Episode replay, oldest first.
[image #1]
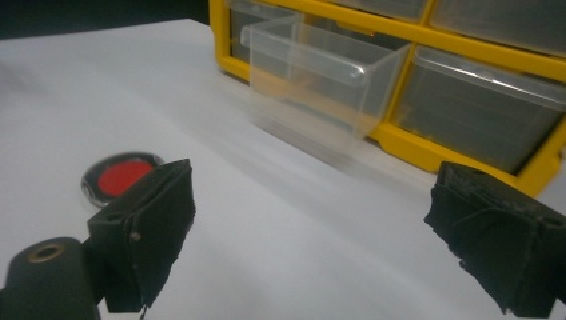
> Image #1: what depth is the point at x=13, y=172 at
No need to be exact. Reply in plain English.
Estimated at 0.23 m.
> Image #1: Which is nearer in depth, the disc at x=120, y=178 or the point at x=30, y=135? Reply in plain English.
That would be the disc at x=120, y=178.
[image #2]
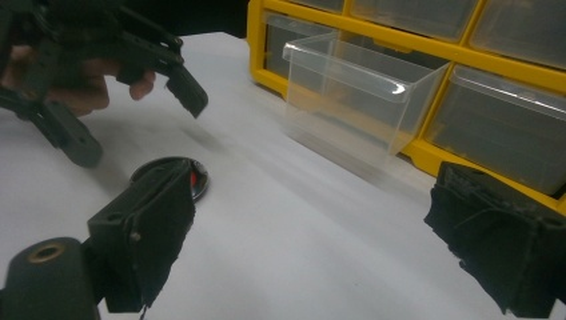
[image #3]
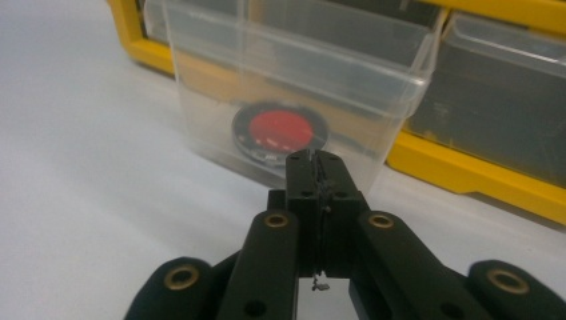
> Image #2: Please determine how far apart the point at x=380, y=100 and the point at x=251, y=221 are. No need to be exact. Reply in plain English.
Looks like 0.14 m.
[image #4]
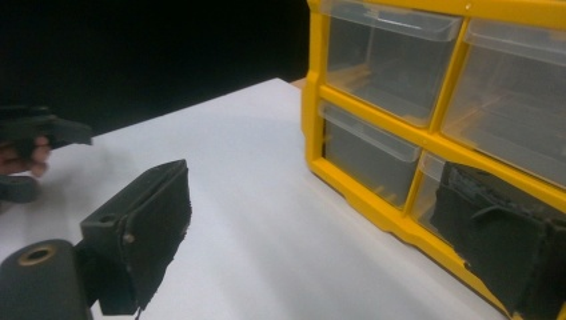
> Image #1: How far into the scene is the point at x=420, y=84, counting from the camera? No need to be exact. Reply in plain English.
Around 0.26 m.
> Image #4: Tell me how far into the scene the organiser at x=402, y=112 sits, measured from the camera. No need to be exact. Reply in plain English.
Somewhere near 0.23 m.
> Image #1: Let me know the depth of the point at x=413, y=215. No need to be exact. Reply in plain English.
It's roughly 0.23 m from the lens.
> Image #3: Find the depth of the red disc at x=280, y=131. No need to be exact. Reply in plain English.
Looks like 0.15 m.
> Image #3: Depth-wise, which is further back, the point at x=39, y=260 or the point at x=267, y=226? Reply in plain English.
The point at x=39, y=260 is further away.
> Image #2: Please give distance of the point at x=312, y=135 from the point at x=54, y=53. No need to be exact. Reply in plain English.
Approximately 0.21 m.
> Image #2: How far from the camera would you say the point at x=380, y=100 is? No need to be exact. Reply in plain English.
Close to 0.23 m.
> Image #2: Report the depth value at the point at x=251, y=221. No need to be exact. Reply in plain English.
Roughly 0.22 m from the viewpoint.
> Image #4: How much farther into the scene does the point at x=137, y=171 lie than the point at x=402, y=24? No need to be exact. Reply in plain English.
Close to 0.20 m.
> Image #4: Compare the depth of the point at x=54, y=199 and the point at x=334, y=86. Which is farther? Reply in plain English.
That's the point at x=54, y=199.
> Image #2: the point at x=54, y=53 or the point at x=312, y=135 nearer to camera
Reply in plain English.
The nearer one is the point at x=54, y=53.
